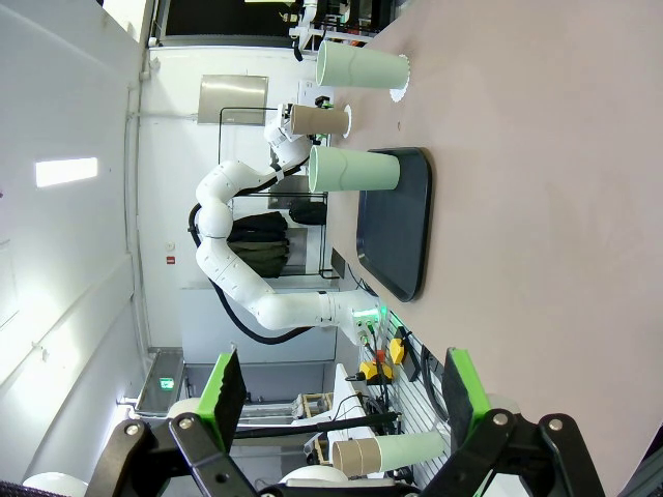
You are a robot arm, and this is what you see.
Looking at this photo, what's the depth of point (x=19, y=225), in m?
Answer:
1.674 metres
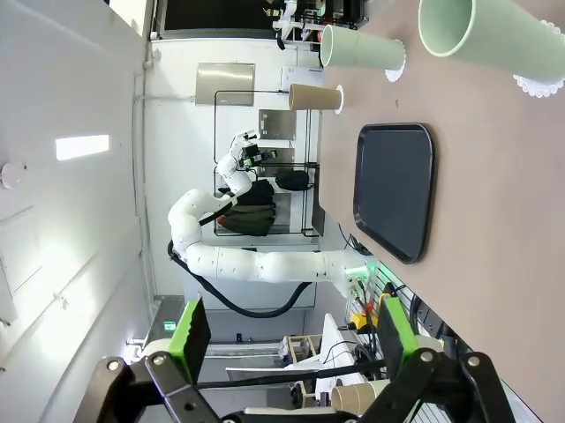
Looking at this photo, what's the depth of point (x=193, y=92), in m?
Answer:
3.988 metres
